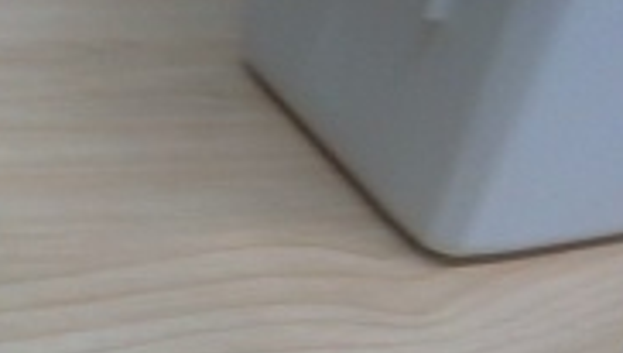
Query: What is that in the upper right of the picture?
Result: It's a pale grey, box-like object with a rounded corner, though only its lower part is in view.
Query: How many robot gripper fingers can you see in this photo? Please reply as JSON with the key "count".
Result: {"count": 0}
Query: Estimate depth: the surface at x=409, y=5.
Result: 22.4 cm
Query: What's the camera depth reading for the surface at x=296, y=104?
Result: 29.0 cm
Query: Less than 10 cm between the lens and the box at pixel x=593, y=35? (Y/N)
Result: N
Query: camera-to-surface at x=580, y=135 minus camera-to-surface at x=77, y=317?
Result: 3.8 cm
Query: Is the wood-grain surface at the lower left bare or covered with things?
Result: The wood-grain surface at the lower left is bare.
